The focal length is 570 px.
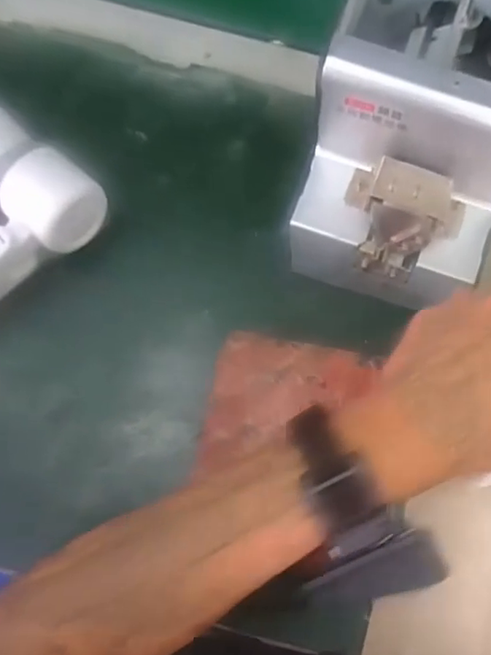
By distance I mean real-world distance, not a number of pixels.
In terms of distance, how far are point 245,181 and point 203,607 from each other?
322 millimetres

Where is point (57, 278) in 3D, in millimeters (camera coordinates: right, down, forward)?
(-133, -31, 439)

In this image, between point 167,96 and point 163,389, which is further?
point 167,96

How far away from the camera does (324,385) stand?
14.55 inches

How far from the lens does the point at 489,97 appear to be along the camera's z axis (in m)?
0.30

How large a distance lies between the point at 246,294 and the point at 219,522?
215 millimetres

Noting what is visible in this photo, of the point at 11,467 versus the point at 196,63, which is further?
the point at 196,63

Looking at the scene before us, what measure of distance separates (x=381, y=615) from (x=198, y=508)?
176mm

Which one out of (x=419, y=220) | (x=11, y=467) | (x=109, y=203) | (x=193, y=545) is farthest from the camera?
(x=109, y=203)

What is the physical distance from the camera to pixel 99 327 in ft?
1.42

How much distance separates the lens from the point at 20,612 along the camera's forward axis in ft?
0.82

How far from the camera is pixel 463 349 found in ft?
0.90

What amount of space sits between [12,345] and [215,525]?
241 millimetres

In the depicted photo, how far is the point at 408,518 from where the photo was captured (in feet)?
1.19

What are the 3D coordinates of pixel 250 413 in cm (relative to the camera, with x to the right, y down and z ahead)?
(0.4, 5.8, 36.9)

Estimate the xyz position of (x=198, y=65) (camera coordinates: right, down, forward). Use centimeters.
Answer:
(-3.3, -19.8, 48.6)

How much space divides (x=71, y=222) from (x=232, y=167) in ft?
0.43

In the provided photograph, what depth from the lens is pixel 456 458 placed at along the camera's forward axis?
0.26 m

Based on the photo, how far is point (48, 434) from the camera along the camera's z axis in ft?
1.35

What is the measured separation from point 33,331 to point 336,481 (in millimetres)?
271

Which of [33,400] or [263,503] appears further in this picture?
[33,400]

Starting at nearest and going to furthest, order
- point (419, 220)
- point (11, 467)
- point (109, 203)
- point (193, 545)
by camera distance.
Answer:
1. point (193, 545)
2. point (419, 220)
3. point (11, 467)
4. point (109, 203)

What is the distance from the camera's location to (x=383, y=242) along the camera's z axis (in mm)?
352
